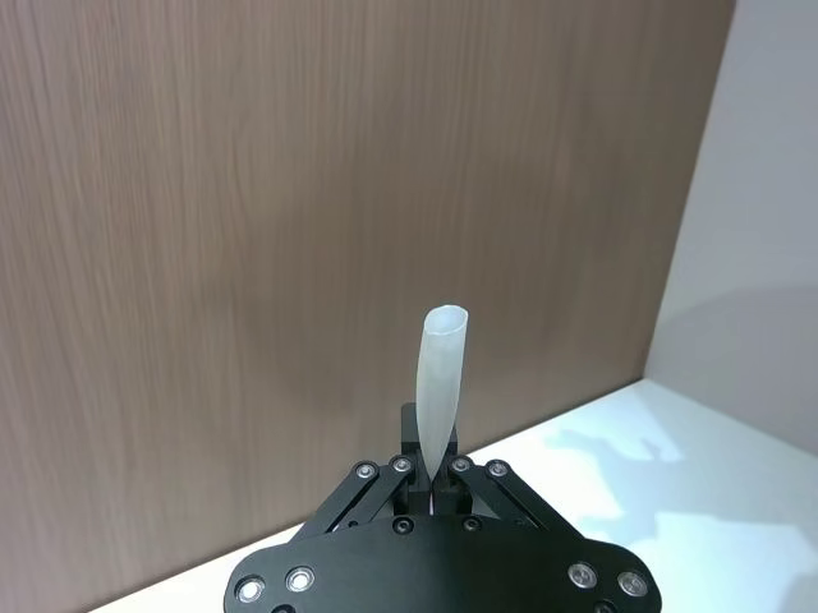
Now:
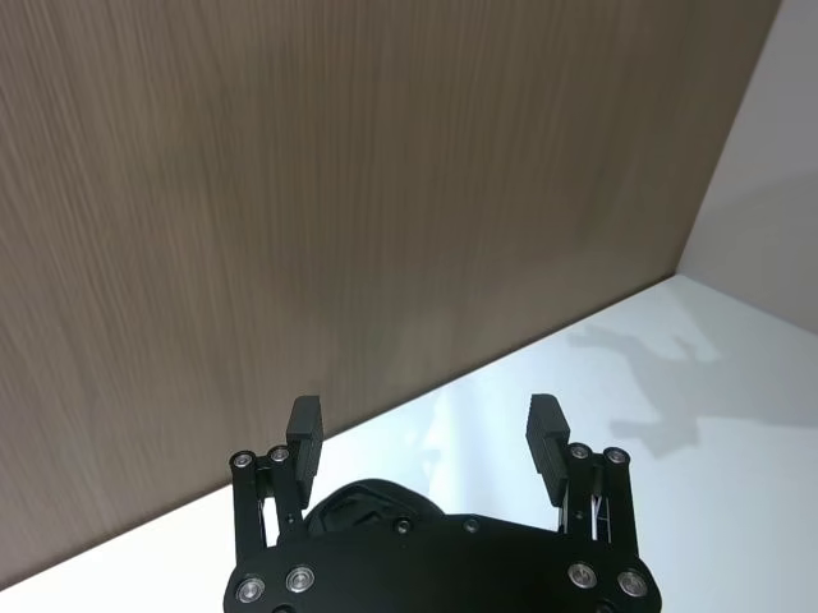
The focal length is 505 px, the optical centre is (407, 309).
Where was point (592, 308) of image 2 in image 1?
[567, 411]
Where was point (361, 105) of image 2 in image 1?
[352, 249]
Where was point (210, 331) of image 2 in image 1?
[228, 416]
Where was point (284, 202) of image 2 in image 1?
[291, 318]
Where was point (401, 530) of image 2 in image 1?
on the gripper
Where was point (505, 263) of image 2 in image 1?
[477, 369]
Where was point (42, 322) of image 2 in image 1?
[107, 402]
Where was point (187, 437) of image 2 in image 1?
[200, 506]
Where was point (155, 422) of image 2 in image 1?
[177, 490]
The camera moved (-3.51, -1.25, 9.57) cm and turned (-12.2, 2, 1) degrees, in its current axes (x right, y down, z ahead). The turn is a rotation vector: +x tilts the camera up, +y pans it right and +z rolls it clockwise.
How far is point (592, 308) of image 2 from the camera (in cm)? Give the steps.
In image 1: (567, 411)
Lens distortion: small
Without the rotation = (567, 411) rotated by (12.2, -2, -1) degrees = (546, 299)
Disparity in x = 546 - 592 = -46 px
Pixels from centre = 546 - 407 = 139 px
Depth = (focal length * move right - pixels from centre * move ahead) / disparity = (505 * (-3.51) - 139 * 9.57) / (-46) = (-1772.55 - 1330.23) / (-46) = -3102.78 / (-46) = 67.5 cm
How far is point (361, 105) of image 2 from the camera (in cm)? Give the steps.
In image 1: (352, 249)
Lens distortion: small
Without the rotation = (352, 249) rotated by (12.2, -2, -1) degrees = (329, 136)
Disparity in x = 329 - 361 = -32 px
Pixels from centre = 329 - 407 = -78 px
Depth = (focal length * move right - pixels from centre * move ahead) / disparity = (505 * (-3.51) - (-78) * 9.57) / (-32) = (-1772.55 - (-746.46)) / (-32) = -1026.09 / (-32) = 32.1 cm
